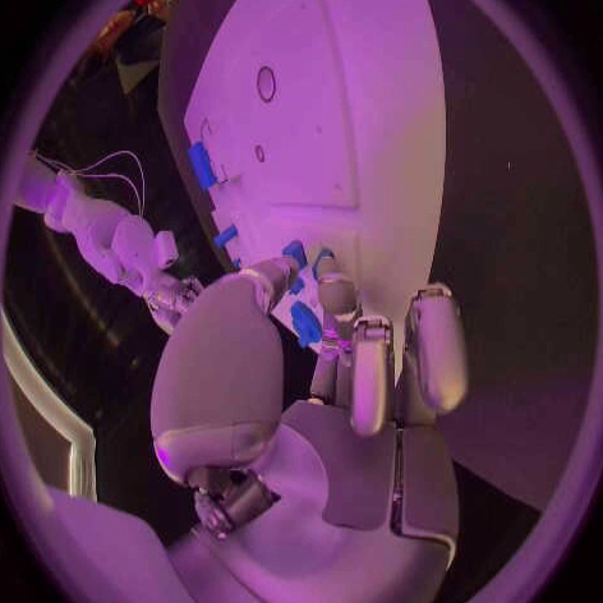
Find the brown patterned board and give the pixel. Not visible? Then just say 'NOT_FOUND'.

NOT_FOUND

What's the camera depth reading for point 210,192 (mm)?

~279 mm.

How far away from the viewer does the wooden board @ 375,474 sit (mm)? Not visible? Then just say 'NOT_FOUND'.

NOT_FOUND

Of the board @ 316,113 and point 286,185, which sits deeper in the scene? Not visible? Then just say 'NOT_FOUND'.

Point 286,185.

